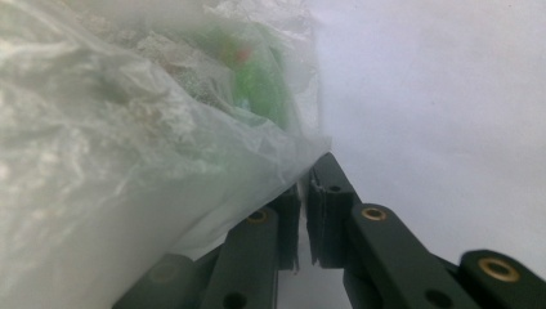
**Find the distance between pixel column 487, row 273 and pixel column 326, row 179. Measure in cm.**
4.3 centimetres

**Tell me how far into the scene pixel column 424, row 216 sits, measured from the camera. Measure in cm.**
12.7 centimetres

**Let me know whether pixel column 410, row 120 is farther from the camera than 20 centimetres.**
No

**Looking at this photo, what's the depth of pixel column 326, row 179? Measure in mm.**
85 millimetres

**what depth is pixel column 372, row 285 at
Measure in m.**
0.064 metres

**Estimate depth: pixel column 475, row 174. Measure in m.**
0.137 metres

